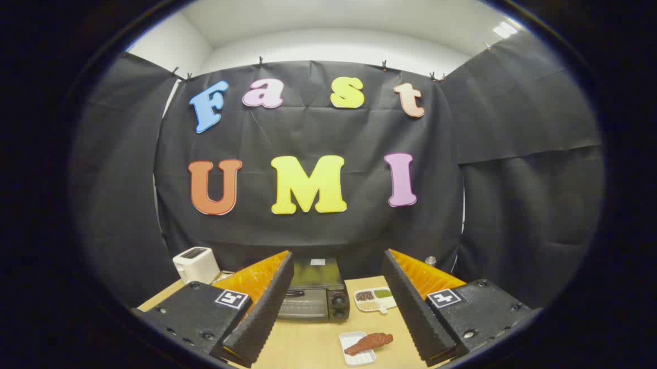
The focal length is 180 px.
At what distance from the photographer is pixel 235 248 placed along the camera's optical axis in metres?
0.740

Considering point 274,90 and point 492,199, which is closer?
point 492,199

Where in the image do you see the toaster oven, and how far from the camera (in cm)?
(312,293), 37.8 cm

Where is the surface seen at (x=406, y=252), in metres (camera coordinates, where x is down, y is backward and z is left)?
(0.418, -0.828, -0.405)

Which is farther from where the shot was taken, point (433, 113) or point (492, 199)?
point (433, 113)

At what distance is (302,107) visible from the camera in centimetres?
85.6

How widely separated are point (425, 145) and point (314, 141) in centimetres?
59.4

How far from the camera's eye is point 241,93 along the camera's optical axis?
2.696ft

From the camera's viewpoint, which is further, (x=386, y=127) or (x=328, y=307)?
(x=386, y=127)

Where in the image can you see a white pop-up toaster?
(196, 263)

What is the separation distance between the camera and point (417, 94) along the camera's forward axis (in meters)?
0.891

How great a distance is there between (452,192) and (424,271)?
0.976 meters

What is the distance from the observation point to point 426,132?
0.866 meters

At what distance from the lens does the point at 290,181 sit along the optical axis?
823 millimetres

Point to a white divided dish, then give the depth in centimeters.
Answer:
(375, 300), 51.2 centimeters

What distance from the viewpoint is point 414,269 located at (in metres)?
0.102

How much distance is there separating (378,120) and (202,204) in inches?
41.30

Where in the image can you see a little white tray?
(361, 359)

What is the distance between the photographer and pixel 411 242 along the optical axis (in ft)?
2.731

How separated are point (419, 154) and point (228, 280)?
3.205 ft

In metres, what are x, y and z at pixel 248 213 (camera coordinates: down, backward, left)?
(0.155, -0.775, 0.378)
